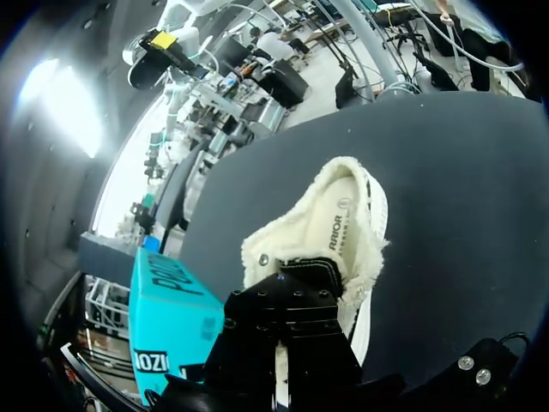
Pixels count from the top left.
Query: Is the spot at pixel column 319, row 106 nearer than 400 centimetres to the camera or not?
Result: Yes.
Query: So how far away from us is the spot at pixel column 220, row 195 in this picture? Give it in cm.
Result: Roughly 48.4 centimetres.
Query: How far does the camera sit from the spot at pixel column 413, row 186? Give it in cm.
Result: Roughly 15.2 centimetres.
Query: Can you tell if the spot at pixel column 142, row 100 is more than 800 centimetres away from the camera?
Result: No.
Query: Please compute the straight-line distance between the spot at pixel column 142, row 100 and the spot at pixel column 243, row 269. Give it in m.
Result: Roughly 6.056 metres.
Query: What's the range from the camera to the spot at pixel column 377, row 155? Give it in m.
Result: Roughly 0.196 metres.
